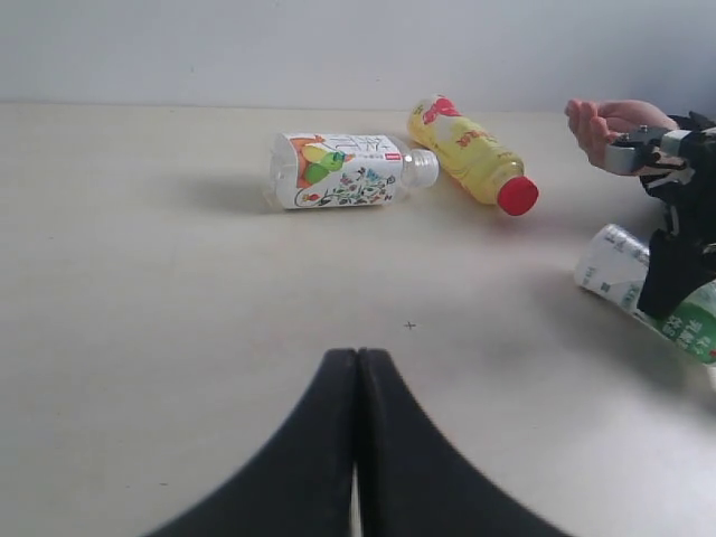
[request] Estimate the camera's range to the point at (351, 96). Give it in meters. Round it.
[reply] The point at (351, 96) sits about 0.77m away.
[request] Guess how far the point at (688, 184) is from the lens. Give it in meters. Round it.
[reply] Looks like 0.38m.
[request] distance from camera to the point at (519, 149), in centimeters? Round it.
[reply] 80cm.
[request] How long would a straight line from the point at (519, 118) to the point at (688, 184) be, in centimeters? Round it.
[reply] About 56cm, straight-line.
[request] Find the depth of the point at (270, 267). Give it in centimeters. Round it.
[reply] It's 45cm away.
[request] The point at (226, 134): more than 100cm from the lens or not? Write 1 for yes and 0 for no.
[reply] 0
